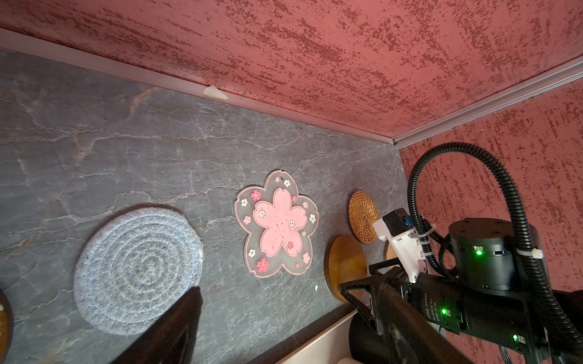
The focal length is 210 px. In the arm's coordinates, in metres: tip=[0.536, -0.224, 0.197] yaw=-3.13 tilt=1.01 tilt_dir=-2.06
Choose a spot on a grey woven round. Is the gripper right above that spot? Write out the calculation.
Grey woven round: at (138, 267)
Where the gripper would land: (193, 279)
Offset right in the picture ~ -0.052 m
Offset up in the picture ~ 0.012 m
Picture right, in the arm's axes = (cos(yaw), sin(yaw)) = (cos(-3.13), sin(-3.13)) = (-1.000, -0.012)
Picture up, in the arm's axes = (-sin(yaw), cos(yaw)) = (0.012, -1.000)
Move = offset right * picture right + offset up * picture up = -0.052 * (-1.000, -0.012) + 0.012 * (0.012, -1.000) = (0.052, -0.011) m
Target = tip + move = (0.536, -0.224) + (0.052, -0.011) = (0.588, -0.235) m
Distance to move = sqrt(0.052**2 + (-0.011)**2) = 0.053 m
Lined up (within 0.02 m)? 0.053 >= 0.02, so no
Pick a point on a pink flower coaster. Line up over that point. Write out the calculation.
Pink flower coaster: at (276, 214)
Where the gripper would land: (193, 279)
Offset right in the picture ~ 0.108 m
Offset up in the picture ~ 0.082 m
Picture right, in the arm's axes = (cos(yaw), sin(yaw)) = (cos(-3.13), sin(-3.13)) = (-1.000, -0.012)
Picture up, in the arm's axes = (-sin(yaw), cos(yaw)) = (0.012, -1.000)
Move = offset right * picture right + offset up * picture up = 0.108 * (-1.000, -0.012) + 0.082 * (0.012, -1.000) = (-0.107, -0.083) m
Target = tip + move = (0.536, -0.224) + (-0.107, -0.083) = (0.429, -0.307) m
Distance to move = sqrt((-0.107)**2 + (-0.083)**2) = 0.135 m
Lined up before the move (within 0.02 m)? 0.135 >= 0.02, so no
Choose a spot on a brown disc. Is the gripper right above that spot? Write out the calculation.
Brown disc: at (363, 214)
Where the gripper would land: (193, 279)
Offset right in the picture ~ 0.335 m
Offset up in the picture ~ 0.109 m
Picture right, in the arm's axes = (cos(yaw), sin(yaw)) = (cos(-3.13), sin(-3.13)) = (-1.000, -0.012)
Picture up, in the arm's axes = (-sin(yaw), cos(yaw)) = (0.012, -1.000)
Move = offset right * picture right + offset up * picture up = 0.335 * (-1.000, -0.012) + 0.109 * (0.012, -1.000) = (-0.334, -0.113) m
Target = tip + move = (0.536, -0.224) + (-0.334, -0.113) = (0.202, -0.337) m
Distance to move = sqrt((-0.334)**2 + (-0.113)**2) = 0.353 m
Lined up (within 0.02 m)? 0.353 >= 0.02, so no
